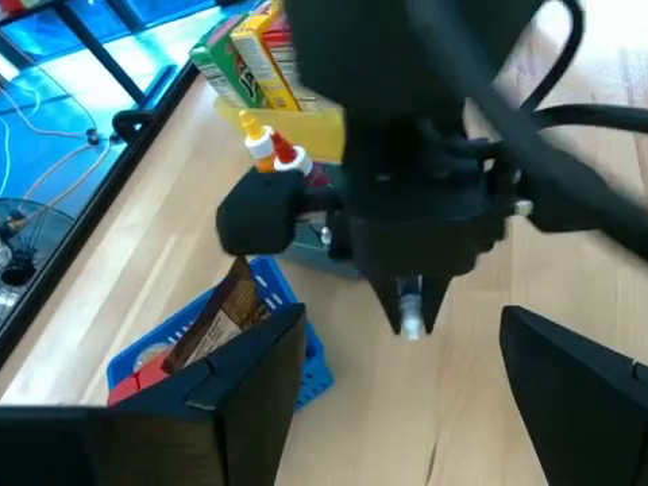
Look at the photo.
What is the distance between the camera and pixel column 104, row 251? Somewhere near 56.1 cm.
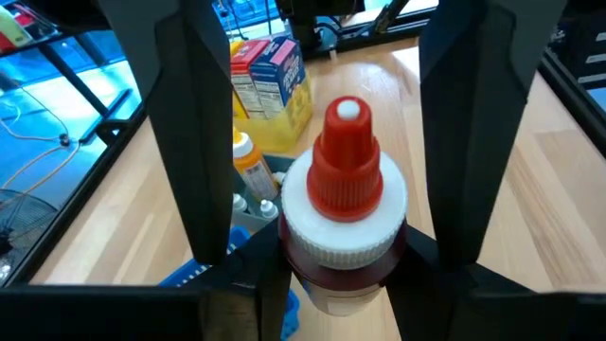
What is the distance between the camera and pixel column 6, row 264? Somewhere near 135.8 cm.
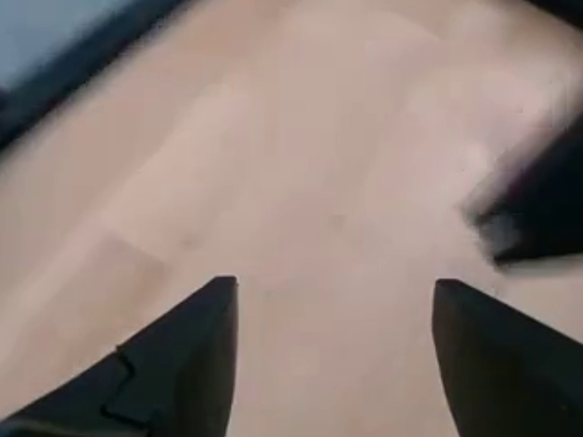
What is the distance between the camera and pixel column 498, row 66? Somewhere near 41.1 cm.
